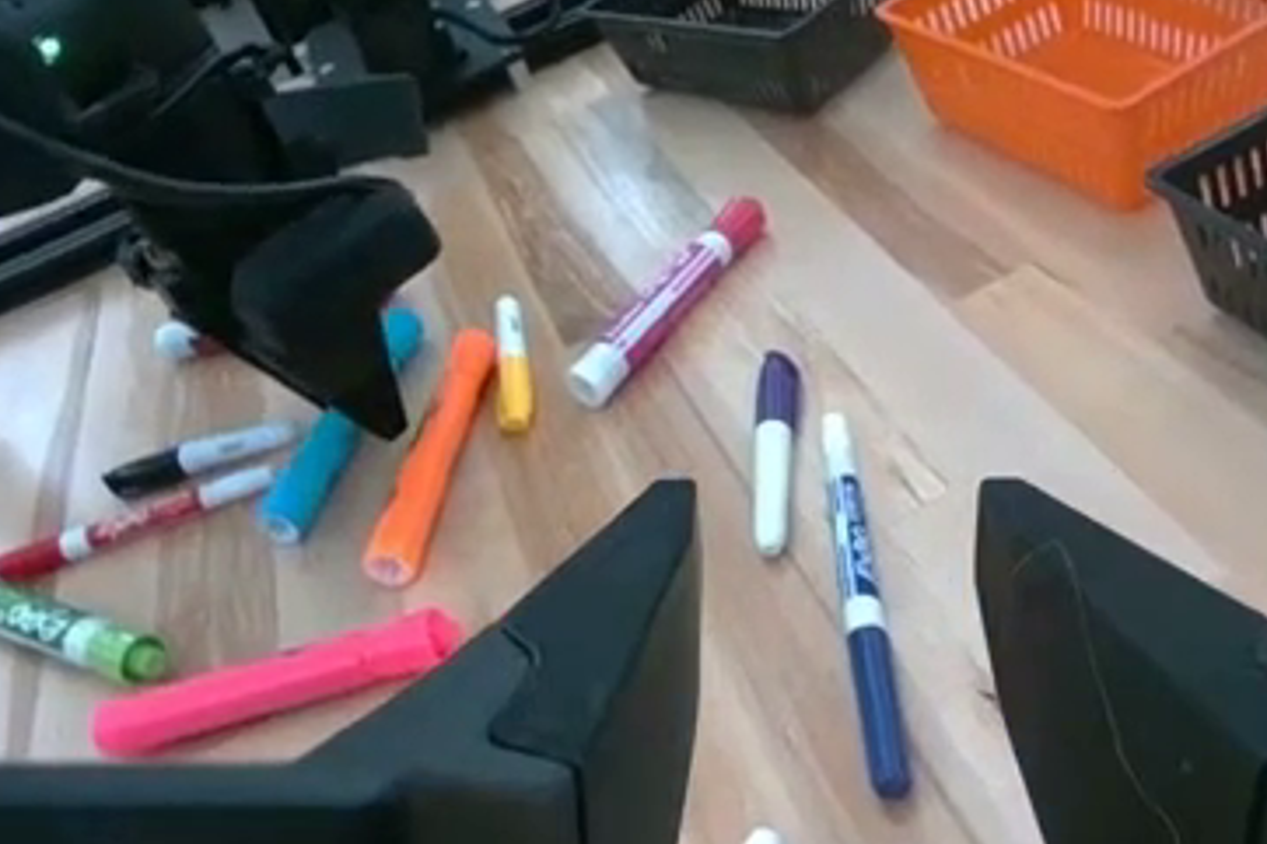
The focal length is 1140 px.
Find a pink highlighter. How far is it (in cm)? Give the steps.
Location: (379, 653)
Opposite edges: (92, 737), (459, 632)
Size in pixels = sqrt((459 - 92)^2 + (737 - 632)^2) = 382 px
Physical size ≈ 12.0 cm
Depth = focal length * physical size / size in pixels = 1140 * 12.0 / 382 = 35.8 cm
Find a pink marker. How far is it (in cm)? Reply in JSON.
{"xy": [712, 250], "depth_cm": 46.9}
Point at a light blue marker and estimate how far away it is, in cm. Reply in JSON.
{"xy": [292, 506], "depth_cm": 42.3}
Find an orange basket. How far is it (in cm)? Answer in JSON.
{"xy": [1111, 36], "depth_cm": 52.6}
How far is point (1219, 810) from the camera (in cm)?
6.4
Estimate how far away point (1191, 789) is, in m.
0.07
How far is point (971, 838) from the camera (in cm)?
26.9
